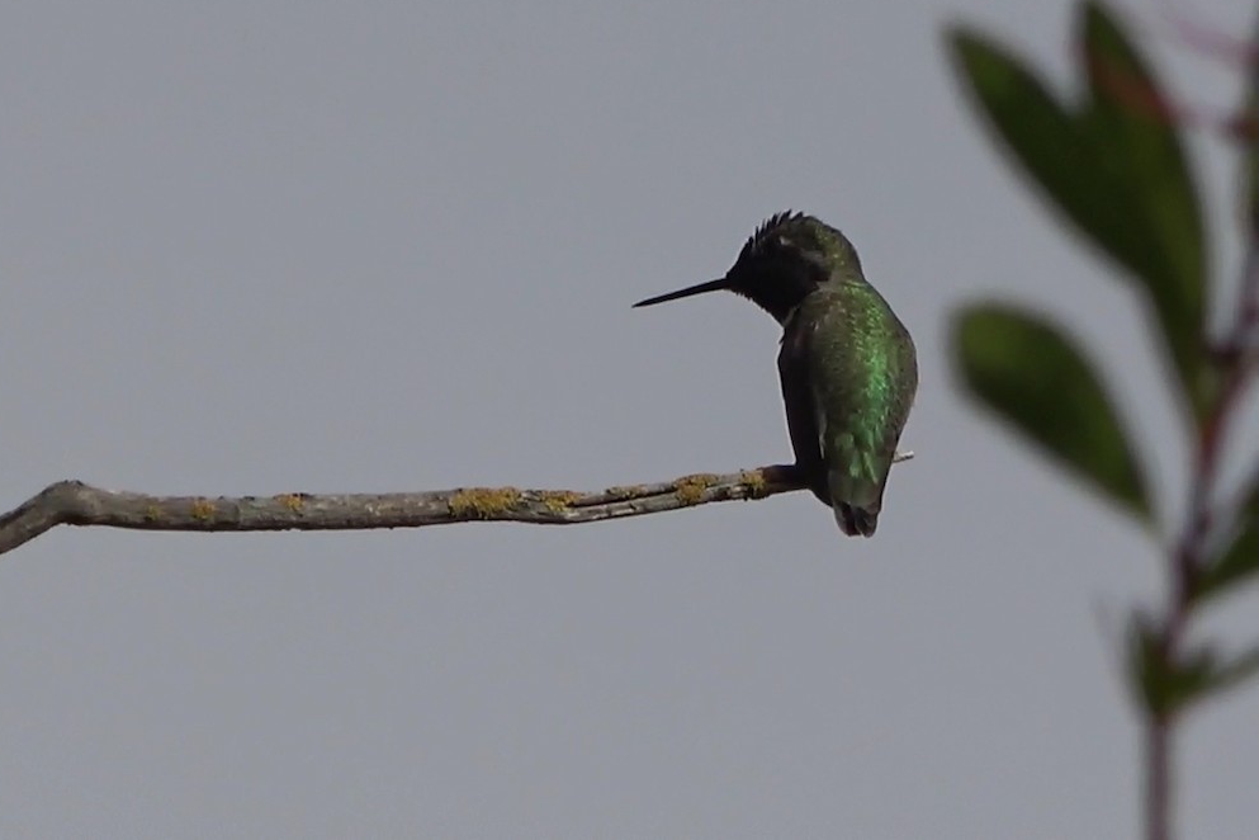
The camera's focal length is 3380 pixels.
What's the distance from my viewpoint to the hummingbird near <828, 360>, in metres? 0.63
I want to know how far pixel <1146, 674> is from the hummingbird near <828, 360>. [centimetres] 37
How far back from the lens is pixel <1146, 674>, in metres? 0.27
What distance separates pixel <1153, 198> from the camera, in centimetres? 27
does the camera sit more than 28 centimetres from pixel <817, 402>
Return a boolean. True
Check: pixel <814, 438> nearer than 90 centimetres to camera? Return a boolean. True
